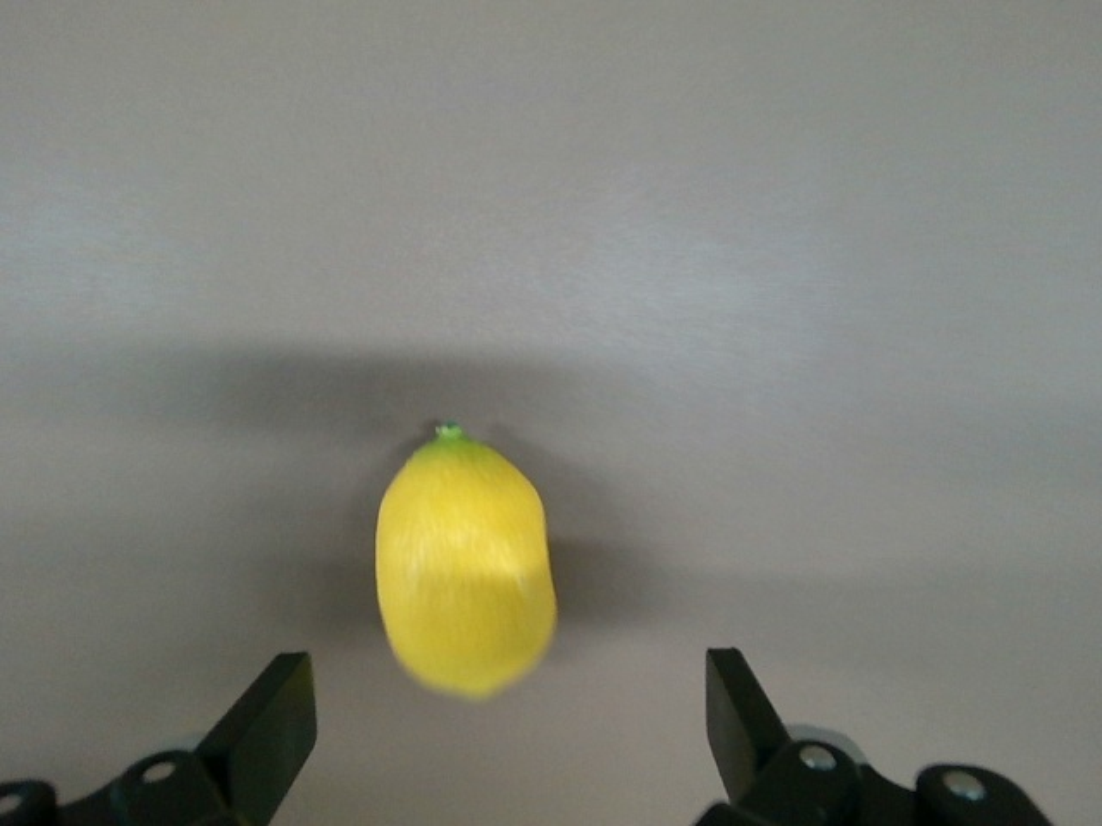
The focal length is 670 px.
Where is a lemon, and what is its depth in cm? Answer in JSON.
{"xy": [460, 532], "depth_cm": 21.8}
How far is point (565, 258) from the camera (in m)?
0.25
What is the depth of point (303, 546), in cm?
26.7
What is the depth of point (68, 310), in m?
0.25
